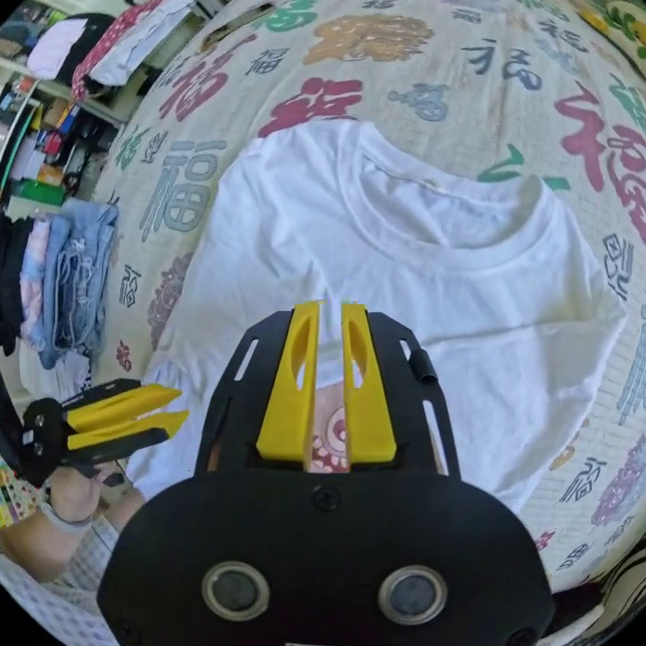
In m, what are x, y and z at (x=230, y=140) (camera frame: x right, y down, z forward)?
(-0.107, -0.205, 0.220)

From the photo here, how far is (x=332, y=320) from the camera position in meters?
0.19

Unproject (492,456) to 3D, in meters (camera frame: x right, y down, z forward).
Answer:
(0.140, 0.114, 0.157)

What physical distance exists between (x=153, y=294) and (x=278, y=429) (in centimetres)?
28.2

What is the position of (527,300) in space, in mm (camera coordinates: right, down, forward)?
(154, -15, 145)

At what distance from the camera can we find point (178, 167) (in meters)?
0.24

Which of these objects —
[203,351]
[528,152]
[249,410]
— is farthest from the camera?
[203,351]

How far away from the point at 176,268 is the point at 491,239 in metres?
0.31

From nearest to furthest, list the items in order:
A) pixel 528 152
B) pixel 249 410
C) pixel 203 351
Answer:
pixel 249 410
pixel 528 152
pixel 203 351

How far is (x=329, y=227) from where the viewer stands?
0.624ft

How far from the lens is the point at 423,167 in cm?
16.3

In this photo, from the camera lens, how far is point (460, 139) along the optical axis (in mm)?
151

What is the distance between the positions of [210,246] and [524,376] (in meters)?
0.31

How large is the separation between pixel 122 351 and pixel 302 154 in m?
0.35

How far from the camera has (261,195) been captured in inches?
8.21

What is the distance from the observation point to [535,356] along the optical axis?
5.68 inches

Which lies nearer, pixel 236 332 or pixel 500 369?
pixel 500 369

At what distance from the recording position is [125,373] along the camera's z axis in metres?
0.29

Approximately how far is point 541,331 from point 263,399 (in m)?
0.20

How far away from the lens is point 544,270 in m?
0.14

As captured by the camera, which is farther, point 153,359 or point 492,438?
point 153,359

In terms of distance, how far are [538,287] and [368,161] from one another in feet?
0.56
